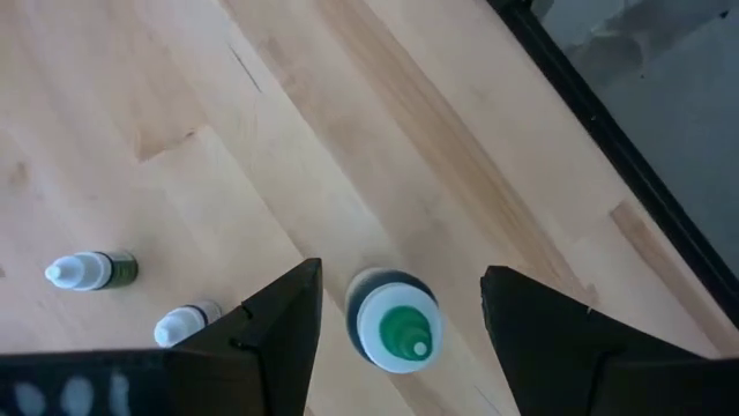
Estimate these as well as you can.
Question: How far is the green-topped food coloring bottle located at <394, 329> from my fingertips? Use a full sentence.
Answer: The green-topped food coloring bottle located at <394, 329> sits 17 mm from the gripper's fingertips.

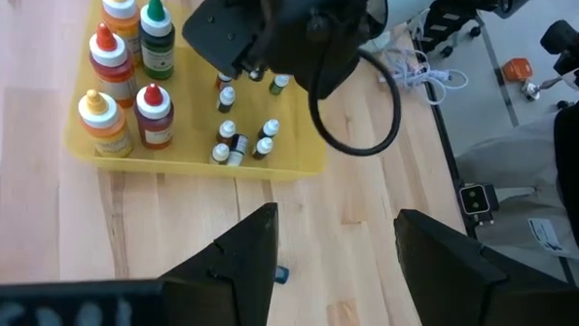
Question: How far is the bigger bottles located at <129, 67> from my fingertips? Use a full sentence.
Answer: The bigger bottles located at <129, 67> sits 288 mm from the gripper's fingertips.

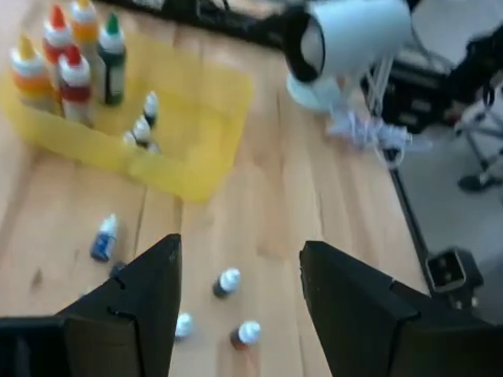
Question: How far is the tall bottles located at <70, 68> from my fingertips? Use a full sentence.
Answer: The tall bottles located at <70, 68> sits 301 mm from the gripper's fingertips.

